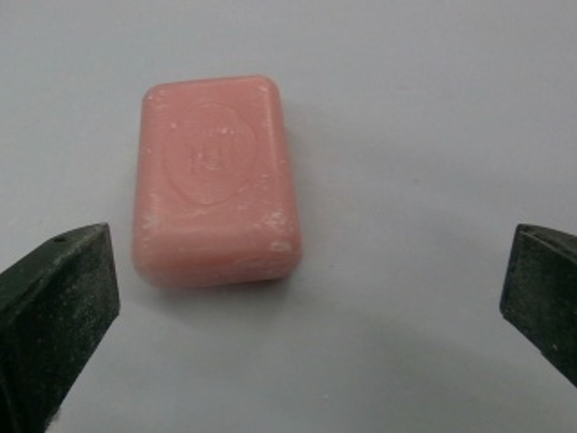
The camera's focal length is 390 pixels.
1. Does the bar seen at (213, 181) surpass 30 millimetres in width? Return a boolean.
True
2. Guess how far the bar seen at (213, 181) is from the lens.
12.5 centimetres
